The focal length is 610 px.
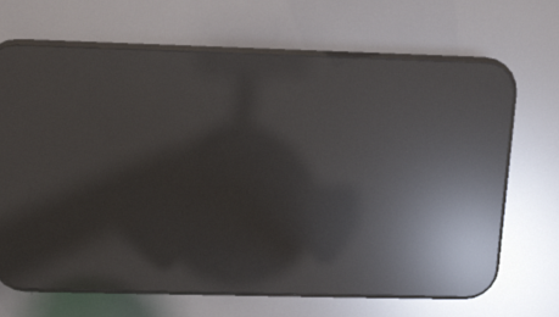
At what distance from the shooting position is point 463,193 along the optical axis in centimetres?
18.2

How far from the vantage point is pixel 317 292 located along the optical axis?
0.606 feet

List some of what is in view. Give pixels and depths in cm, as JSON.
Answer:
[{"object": "phone", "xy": [245, 170], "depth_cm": 17.8}]

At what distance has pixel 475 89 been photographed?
177mm

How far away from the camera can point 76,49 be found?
0.170 meters

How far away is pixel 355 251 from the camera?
183 millimetres

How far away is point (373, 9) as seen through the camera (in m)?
0.180

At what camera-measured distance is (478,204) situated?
0.182m

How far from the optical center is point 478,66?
0.577 feet
